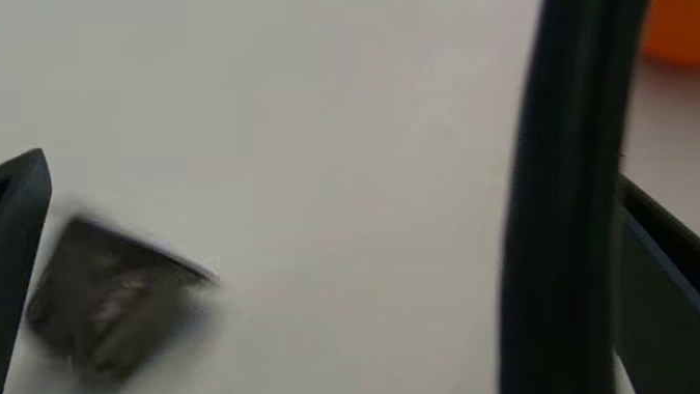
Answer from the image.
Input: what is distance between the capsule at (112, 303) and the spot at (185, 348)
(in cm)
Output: It comes to 2.0 cm.
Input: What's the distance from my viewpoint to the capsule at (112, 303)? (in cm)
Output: Close to 12.8 cm.
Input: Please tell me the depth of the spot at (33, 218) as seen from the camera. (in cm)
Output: Around 10.7 cm.
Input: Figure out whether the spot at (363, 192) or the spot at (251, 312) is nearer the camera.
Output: The spot at (251, 312), it seems.
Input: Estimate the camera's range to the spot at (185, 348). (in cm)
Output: About 14.0 cm from the camera.
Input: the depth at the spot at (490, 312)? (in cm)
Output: I'd estimate 15.1 cm.
